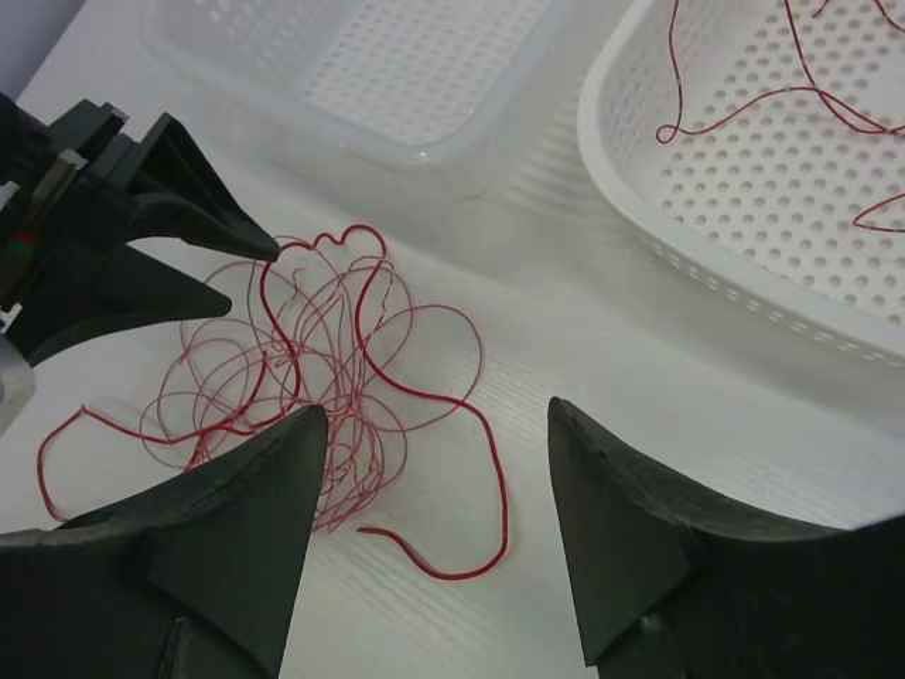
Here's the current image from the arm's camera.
<question>Determine the axial distance between the fingertips and the white perforated plastic basket at (750, 204).</question>
<answer>Approx. 0.179m</answer>
<question>Please report the left/right offset of the white perforated plastic basket at (750, 204) from the gripper.</question>
<answer>Right 0.172m</answer>
